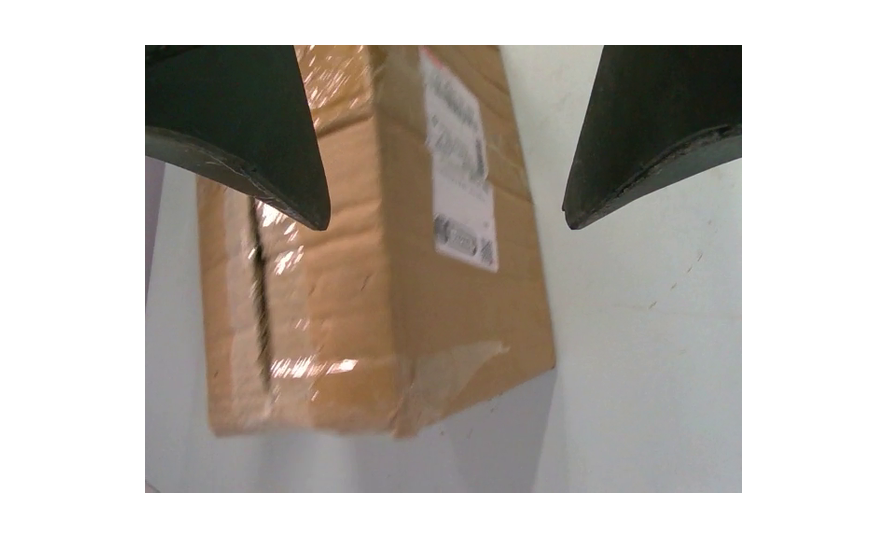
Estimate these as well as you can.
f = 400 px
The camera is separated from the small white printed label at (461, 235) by 0.22 meters.
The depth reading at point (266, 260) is 0.19 meters.
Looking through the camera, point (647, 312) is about 0.30 meters away.
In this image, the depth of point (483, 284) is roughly 0.23 meters.
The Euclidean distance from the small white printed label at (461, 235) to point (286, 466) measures 0.42 meters.
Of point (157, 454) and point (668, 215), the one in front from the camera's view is point (668, 215).
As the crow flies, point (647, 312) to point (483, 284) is 0.15 meters.
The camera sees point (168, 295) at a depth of 0.64 meters.
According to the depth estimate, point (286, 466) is 0.48 meters from the camera.
